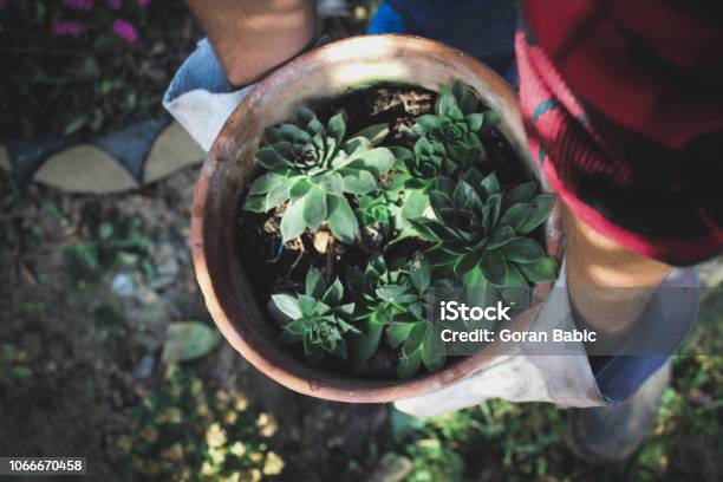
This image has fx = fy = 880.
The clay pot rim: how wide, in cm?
Maybe 27.9 centimetres.
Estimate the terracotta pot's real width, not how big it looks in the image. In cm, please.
Probably around 29.2 centimetres.
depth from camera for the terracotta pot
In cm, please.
Looks like 74.2 centimetres.
